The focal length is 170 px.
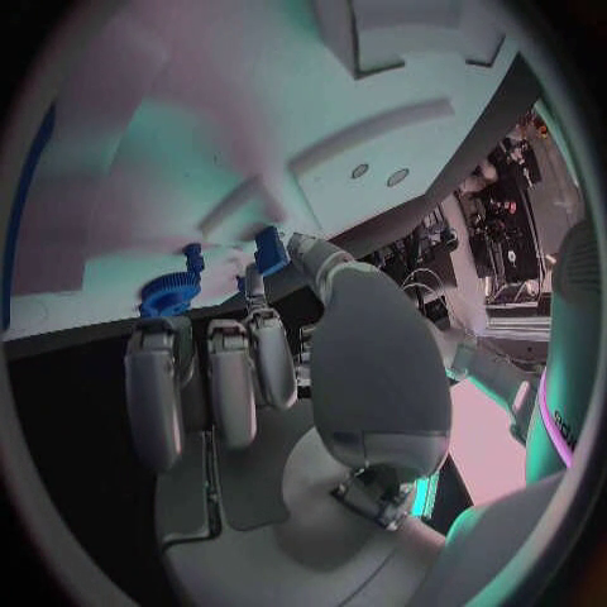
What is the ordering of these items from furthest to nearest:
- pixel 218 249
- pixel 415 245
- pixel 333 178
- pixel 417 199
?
1. pixel 415 245
2. pixel 417 199
3. pixel 218 249
4. pixel 333 178

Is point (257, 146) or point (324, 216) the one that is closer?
point (257, 146)

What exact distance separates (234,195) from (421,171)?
0.550ft

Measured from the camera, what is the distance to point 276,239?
12.3 cm

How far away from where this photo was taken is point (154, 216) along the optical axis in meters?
0.068

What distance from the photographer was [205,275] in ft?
0.550

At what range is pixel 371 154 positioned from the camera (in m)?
0.083

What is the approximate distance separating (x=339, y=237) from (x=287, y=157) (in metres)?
0.192

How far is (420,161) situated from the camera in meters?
0.102

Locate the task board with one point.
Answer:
[190,128]

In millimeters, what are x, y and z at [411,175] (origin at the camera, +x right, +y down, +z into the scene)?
(106, -97, 122)

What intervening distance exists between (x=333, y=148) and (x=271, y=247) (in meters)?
0.069

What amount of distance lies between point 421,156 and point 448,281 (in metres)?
1.401

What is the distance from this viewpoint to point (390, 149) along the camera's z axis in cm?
8.2

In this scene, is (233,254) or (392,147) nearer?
(392,147)

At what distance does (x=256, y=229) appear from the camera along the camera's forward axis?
12.0 centimetres

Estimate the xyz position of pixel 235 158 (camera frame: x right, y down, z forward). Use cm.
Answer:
(-3.0, -5.5, 6.6)

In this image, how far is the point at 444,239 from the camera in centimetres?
103.5
